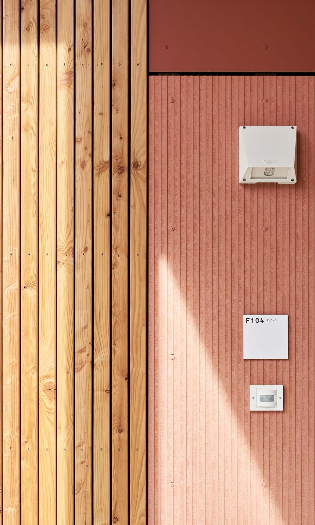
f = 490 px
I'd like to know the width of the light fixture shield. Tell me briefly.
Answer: Edge to edge, the light fixture shield spans 21 centimeters.
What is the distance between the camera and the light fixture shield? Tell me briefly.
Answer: In this image, the depth of the light fixture shield is roughly 181 centimeters.
